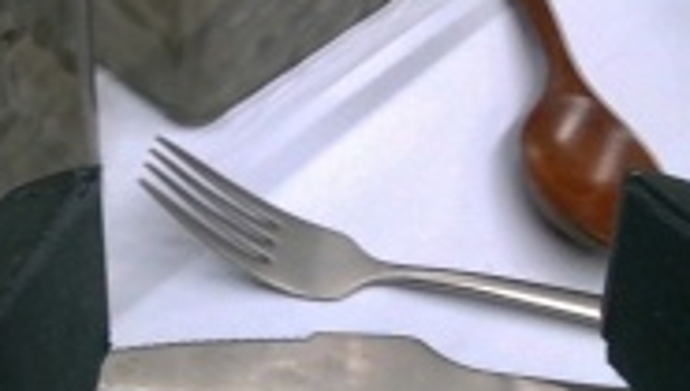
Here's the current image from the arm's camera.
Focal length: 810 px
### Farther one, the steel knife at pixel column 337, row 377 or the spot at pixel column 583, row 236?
The spot at pixel column 583, row 236

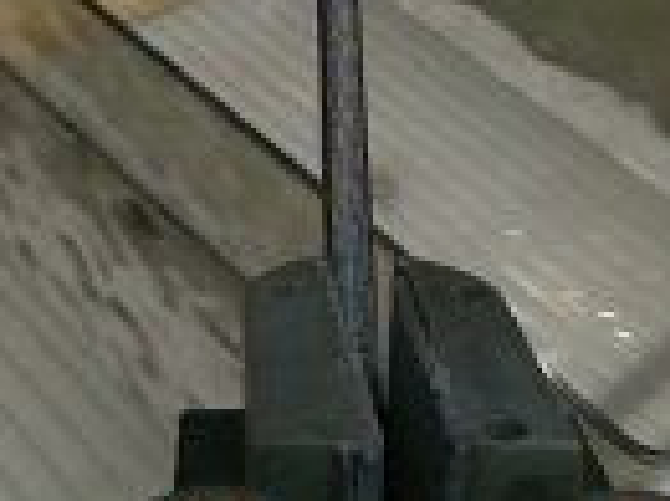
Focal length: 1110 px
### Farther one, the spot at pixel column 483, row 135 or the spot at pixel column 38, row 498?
The spot at pixel column 483, row 135

